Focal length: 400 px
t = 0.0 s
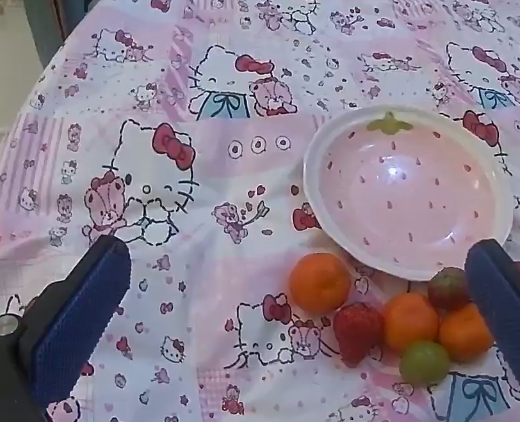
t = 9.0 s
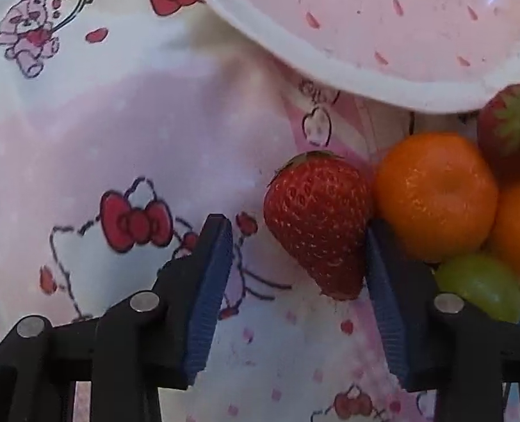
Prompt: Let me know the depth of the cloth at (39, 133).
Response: Around 11 centimetres

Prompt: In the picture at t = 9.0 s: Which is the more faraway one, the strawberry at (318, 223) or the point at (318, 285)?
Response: The point at (318, 285)

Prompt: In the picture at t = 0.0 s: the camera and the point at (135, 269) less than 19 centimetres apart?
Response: Nope

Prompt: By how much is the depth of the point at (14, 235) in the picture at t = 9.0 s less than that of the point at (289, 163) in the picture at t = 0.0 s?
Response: 25 centimetres

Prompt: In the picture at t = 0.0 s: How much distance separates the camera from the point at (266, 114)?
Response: Around 38 centimetres

